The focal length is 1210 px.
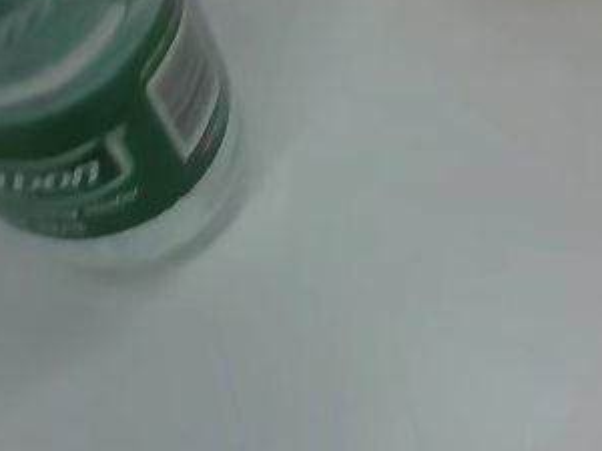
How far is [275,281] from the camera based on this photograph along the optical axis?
0.871 ft

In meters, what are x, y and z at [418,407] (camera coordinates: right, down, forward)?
(0.025, 0.038, 0.251)

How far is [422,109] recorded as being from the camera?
0.28 m

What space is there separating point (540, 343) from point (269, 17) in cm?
10.2

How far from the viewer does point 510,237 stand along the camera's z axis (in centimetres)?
26.4

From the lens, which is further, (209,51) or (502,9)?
(502,9)

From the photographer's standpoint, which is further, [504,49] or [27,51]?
[504,49]

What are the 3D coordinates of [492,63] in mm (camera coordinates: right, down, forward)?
(44, -37, 281)

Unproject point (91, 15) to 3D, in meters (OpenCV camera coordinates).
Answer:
(-0.032, -0.032, 0.189)

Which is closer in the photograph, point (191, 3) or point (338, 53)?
point (191, 3)

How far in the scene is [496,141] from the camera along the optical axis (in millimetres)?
273

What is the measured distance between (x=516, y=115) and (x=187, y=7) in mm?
91

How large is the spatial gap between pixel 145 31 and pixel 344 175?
0.08 m

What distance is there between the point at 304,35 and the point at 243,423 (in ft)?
0.31

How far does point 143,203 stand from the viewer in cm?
23.7

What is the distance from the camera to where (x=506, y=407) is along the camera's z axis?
0.25 metres

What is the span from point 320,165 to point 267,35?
0.120 ft

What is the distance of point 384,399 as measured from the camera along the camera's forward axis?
0.25m

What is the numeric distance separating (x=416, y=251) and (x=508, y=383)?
0.117 feet

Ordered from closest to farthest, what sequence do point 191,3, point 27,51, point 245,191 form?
point 27,51, point 191,3, point 245,191

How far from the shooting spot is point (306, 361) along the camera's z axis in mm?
258

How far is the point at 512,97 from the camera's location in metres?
0.28

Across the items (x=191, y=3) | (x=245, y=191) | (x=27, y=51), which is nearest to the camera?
(x=27, y=51)
